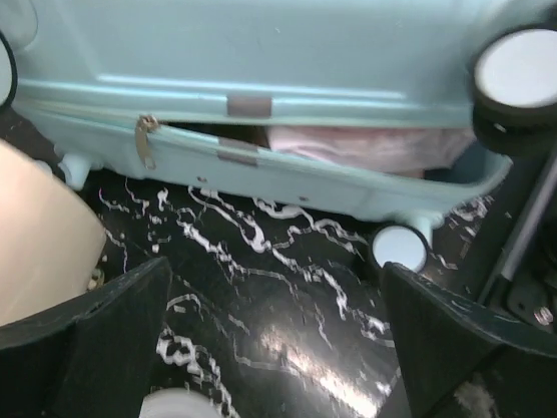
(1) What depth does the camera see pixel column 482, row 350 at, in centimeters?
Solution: Roughly 7.9cm from the viewpoint.
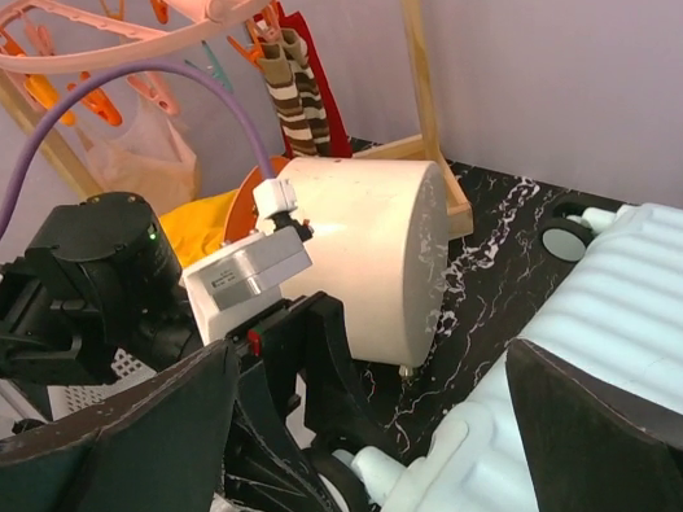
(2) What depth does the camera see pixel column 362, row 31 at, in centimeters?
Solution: Roughly 87.1cm from the viewpoint.
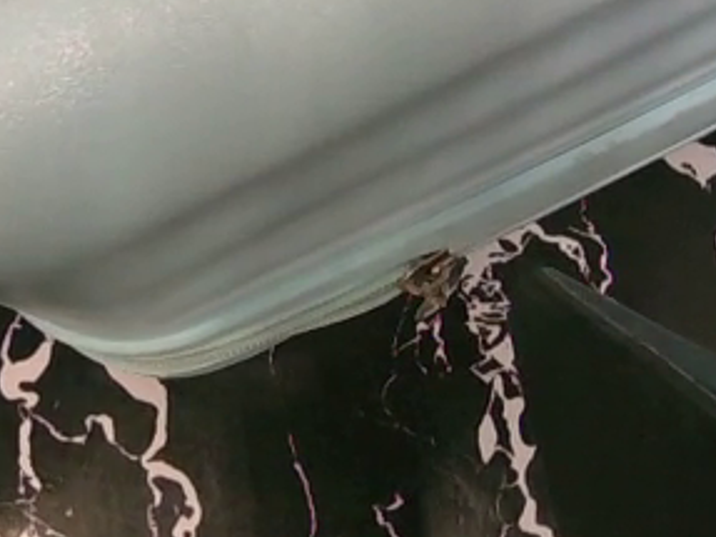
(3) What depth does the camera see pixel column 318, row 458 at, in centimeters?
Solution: Roughly 36.2cm from the viewpoint.
